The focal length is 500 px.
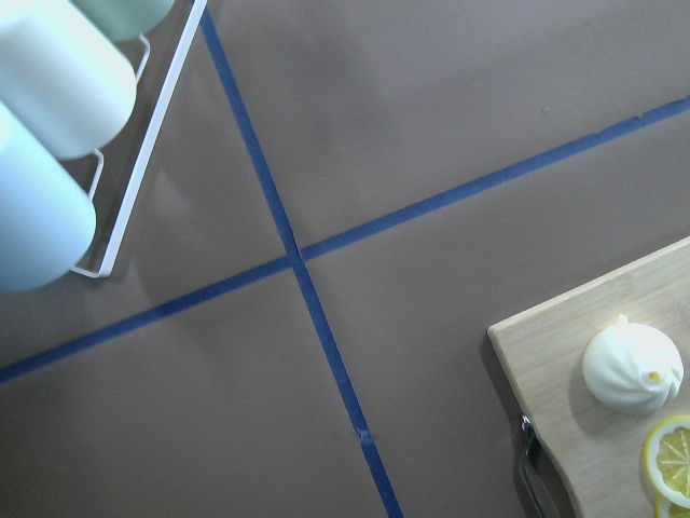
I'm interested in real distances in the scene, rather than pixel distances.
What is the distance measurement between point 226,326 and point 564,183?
262 mm

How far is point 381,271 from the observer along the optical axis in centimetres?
35.9

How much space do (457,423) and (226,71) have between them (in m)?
0.303

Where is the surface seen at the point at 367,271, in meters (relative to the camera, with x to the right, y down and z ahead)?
(0.016, 0.007, 0.360)

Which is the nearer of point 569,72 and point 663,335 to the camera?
point 663,335

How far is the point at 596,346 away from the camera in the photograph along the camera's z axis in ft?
1.068

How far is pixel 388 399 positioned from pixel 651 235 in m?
0.219

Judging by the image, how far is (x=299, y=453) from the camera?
1.167 ft

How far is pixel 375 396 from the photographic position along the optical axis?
356mm

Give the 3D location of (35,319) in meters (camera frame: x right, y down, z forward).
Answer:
(-0.226, 0.042, 0.364)

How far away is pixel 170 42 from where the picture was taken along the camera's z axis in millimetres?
370

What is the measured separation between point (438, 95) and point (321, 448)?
0.266 metres

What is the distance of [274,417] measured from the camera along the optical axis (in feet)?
1.173

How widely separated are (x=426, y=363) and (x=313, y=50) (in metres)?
0.241

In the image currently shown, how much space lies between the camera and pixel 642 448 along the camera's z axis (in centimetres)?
33.9

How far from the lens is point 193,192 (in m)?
0.365

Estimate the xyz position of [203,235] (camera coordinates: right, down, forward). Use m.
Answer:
(-0.103, -0.019, 0.364)

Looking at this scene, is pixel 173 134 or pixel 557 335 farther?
pixel 173 134

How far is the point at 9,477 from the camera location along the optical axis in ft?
1.179

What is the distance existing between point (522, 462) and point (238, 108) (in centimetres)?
32.4
